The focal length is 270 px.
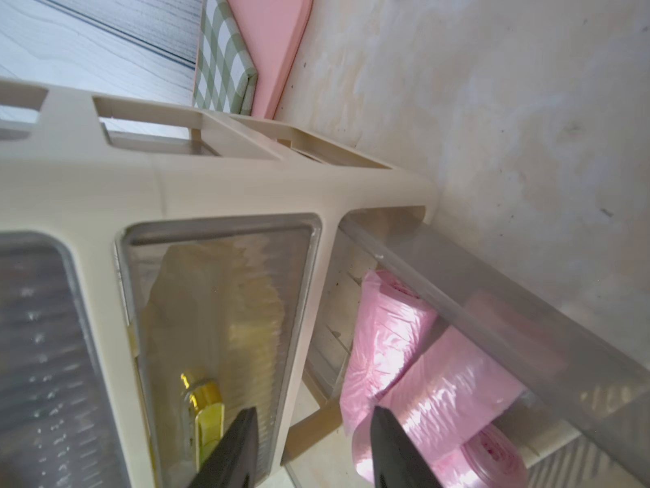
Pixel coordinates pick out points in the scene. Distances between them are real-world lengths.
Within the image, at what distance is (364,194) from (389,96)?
0.09 m

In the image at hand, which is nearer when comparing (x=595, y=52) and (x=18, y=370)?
(x=18, y=370)

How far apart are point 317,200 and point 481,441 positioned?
12.8 centimetres

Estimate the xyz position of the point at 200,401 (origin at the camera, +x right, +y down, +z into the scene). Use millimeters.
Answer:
(-48, 57, 101)

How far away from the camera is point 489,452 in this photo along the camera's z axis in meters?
0.12

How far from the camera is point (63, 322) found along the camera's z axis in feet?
0.22

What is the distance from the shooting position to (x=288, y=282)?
0.11m

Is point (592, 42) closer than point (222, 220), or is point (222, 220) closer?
point (222, 220)

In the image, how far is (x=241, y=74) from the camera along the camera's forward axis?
0.28 m

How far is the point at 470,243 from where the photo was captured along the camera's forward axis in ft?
0.48

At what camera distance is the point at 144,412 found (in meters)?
0.09

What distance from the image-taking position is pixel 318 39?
8.67 inches

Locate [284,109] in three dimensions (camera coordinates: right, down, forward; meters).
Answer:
(-0.039, -0.121, 0.270)

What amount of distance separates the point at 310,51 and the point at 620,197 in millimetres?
216

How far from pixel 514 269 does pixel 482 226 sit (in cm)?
2.4

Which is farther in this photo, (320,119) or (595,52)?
(320,119)

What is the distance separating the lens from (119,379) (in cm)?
8.0

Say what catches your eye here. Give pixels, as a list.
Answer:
- yellow roll [223, 312]
